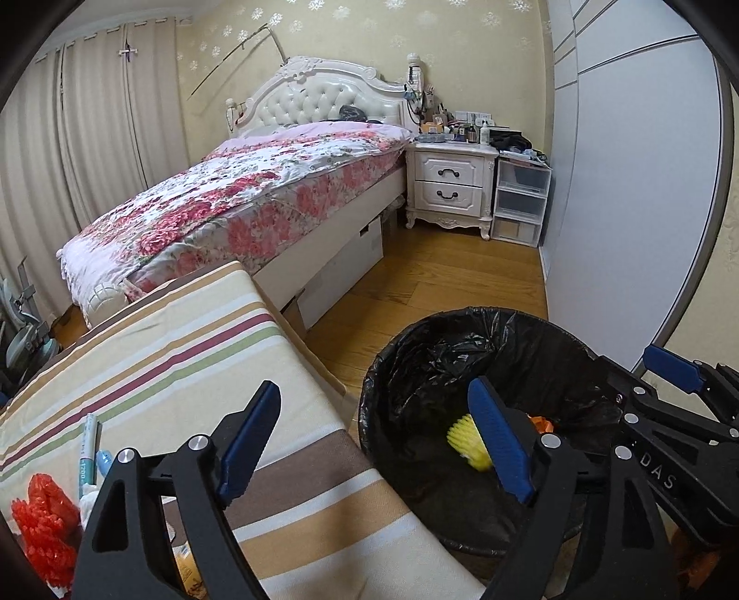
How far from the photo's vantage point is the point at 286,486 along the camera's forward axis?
12.5 centimetres

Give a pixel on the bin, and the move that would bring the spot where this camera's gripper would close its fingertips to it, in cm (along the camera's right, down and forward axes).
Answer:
(416,351), offset (4.6, 0.9, 16.6)

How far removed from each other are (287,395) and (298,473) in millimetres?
54

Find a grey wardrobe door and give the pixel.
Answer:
[638, 185]

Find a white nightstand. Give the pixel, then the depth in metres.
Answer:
(451, 185), 1.483 metres

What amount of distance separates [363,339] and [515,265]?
944 millimetres

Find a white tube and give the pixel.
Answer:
[88, 455]

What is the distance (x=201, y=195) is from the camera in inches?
24.45

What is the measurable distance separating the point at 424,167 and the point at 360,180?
570 millimetres

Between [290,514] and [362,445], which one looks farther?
[362,445]

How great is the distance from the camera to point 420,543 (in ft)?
0.33

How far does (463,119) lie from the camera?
5.010 feet

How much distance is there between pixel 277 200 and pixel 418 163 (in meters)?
1.07

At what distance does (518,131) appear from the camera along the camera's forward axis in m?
1.43

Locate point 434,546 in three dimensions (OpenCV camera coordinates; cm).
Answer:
(2.9, 11.2, 9.7)

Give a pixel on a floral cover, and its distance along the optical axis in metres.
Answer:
(240, 194), 0.645 metres

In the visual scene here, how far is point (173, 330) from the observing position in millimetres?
225

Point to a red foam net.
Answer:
[44, 522]

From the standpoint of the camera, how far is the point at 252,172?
785 mm

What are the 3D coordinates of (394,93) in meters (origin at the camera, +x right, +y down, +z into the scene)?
(0.141, -1.484, 1.521)

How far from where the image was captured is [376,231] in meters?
1.39

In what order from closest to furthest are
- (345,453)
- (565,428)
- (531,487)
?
(531,487) < (345,453) < (565,428)

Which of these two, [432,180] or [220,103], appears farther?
[220,103]
